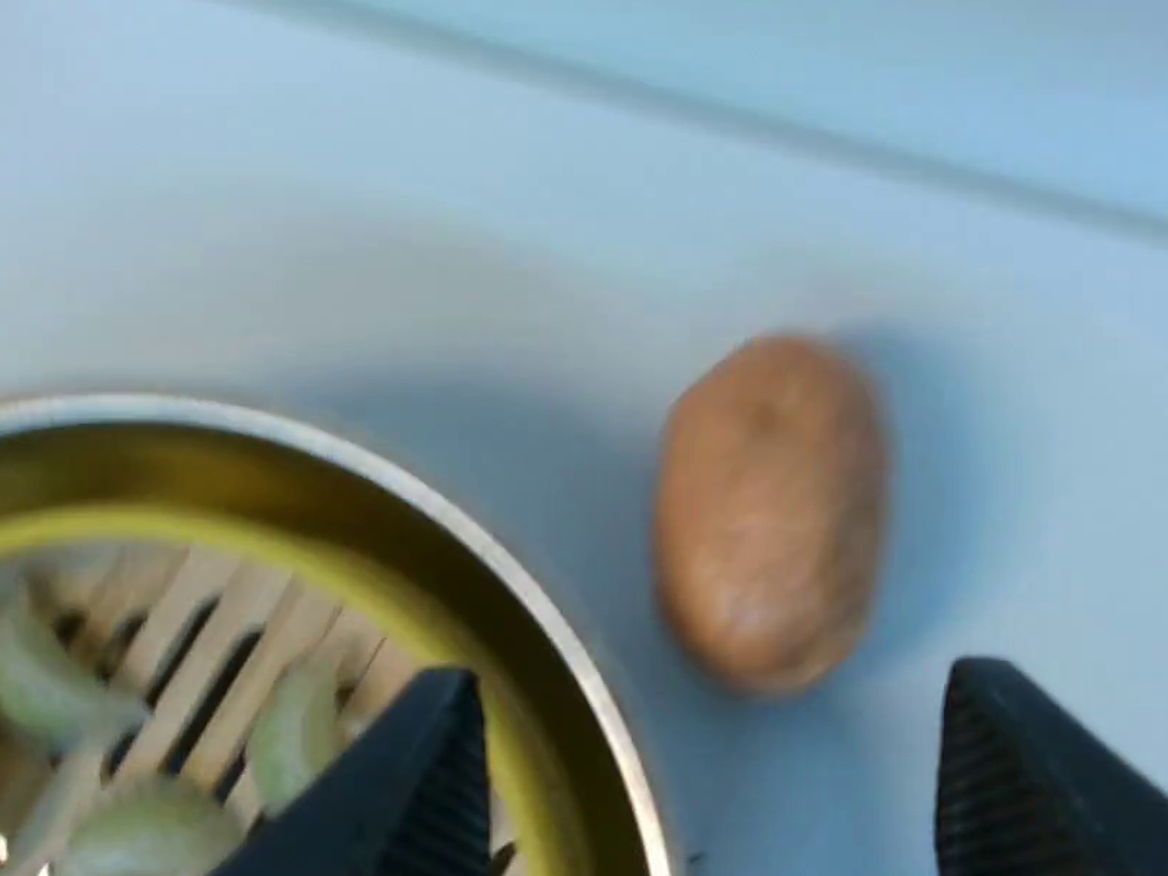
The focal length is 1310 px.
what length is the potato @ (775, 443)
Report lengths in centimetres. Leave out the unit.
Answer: 10.1
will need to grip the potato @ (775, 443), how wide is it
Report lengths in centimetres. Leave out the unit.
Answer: 6.3
